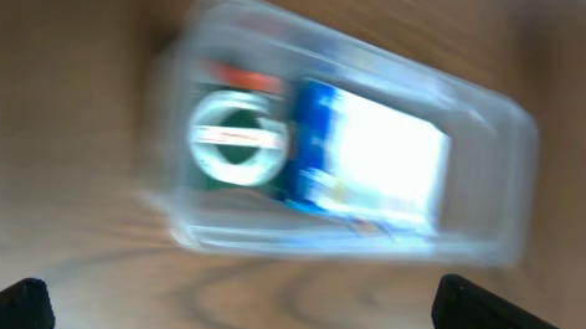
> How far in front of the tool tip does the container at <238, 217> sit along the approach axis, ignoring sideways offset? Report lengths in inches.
~7.5 inches
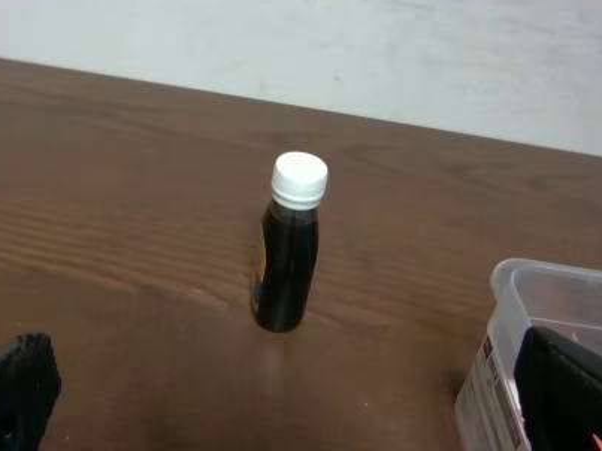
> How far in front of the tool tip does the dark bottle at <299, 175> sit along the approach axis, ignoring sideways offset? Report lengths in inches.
~6.5 inches
